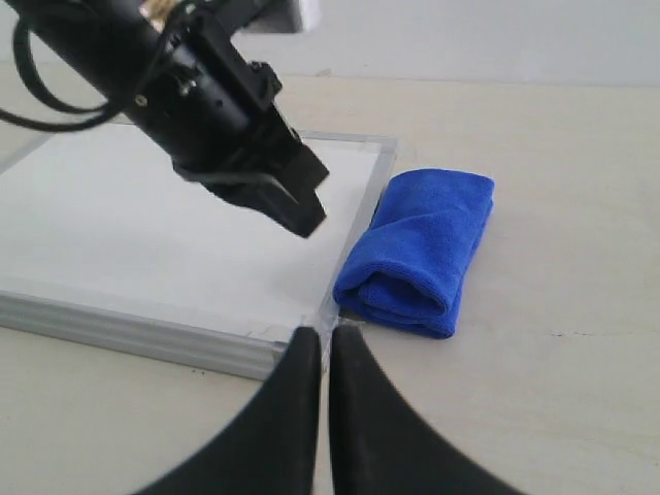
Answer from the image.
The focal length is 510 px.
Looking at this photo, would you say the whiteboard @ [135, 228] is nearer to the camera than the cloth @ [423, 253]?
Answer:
Nope.
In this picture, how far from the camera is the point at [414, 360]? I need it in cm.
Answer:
Approx. 26.5 cm.
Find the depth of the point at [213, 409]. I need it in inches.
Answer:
Approx. 10.1 in.
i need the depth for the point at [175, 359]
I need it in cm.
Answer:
Approx. 28.4 cm.
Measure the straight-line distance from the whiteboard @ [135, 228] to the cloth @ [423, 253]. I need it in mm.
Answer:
Approx. 205 mm.
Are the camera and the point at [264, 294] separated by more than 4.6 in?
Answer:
Yep.
